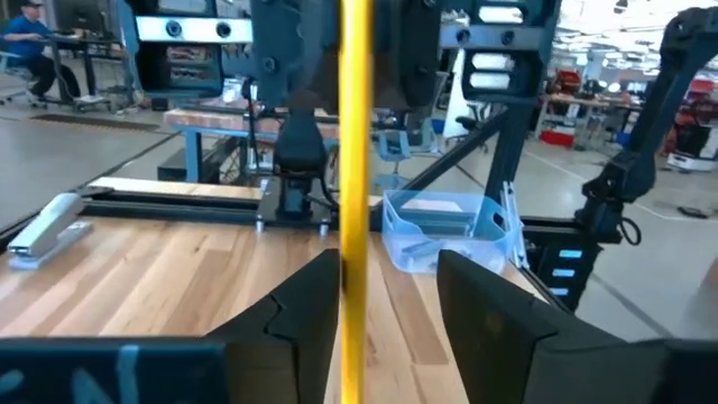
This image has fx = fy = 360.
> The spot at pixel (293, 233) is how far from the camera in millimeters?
609
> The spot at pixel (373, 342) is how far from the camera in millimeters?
395
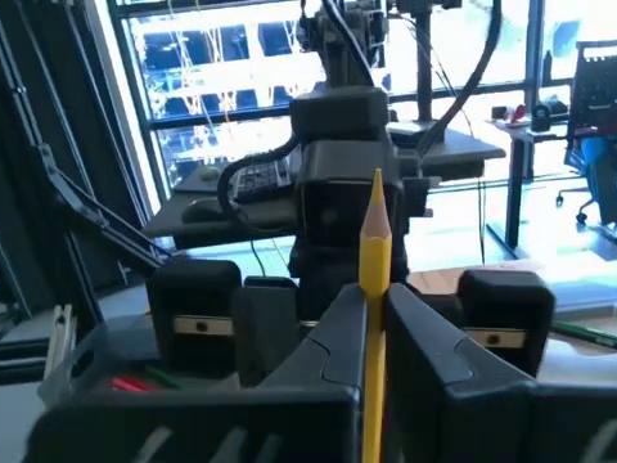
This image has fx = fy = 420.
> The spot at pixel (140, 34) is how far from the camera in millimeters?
3323
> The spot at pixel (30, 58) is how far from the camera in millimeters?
2669
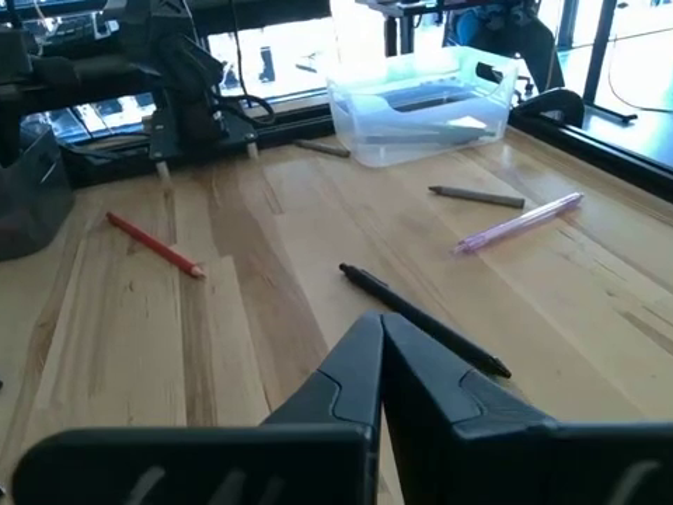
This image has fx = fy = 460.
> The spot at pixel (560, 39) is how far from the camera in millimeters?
3582
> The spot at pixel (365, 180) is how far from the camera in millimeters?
472
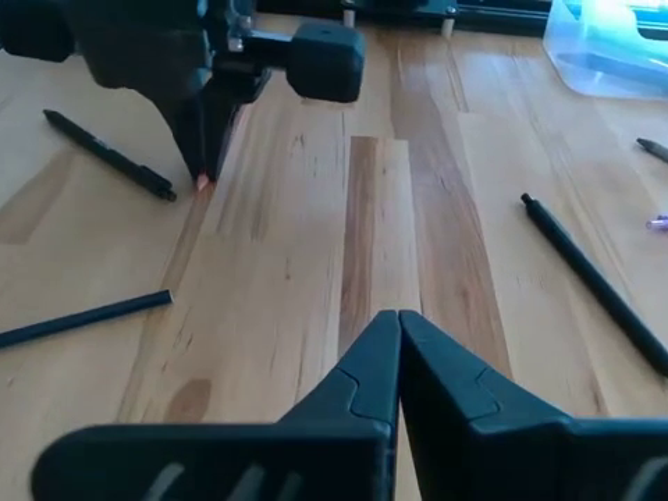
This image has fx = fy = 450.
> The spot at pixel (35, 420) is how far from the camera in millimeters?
199
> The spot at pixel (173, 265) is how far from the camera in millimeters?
259
